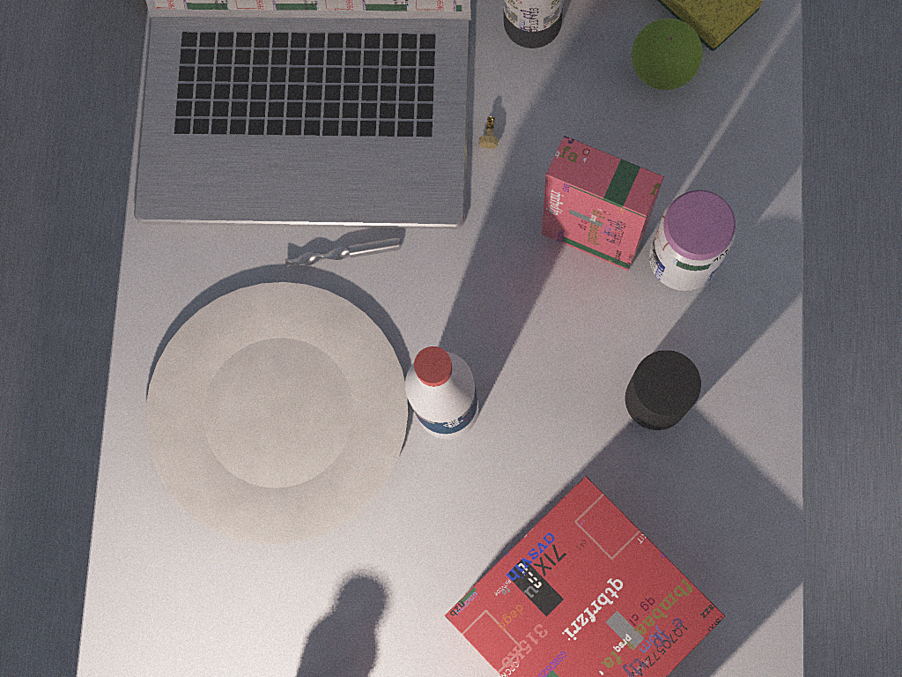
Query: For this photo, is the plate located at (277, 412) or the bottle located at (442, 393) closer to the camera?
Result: bottle
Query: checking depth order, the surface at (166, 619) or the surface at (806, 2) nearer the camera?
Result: surface at (166, 619)
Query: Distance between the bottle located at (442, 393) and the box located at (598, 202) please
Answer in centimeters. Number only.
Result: 22
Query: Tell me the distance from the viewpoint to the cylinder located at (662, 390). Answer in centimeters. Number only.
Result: 116
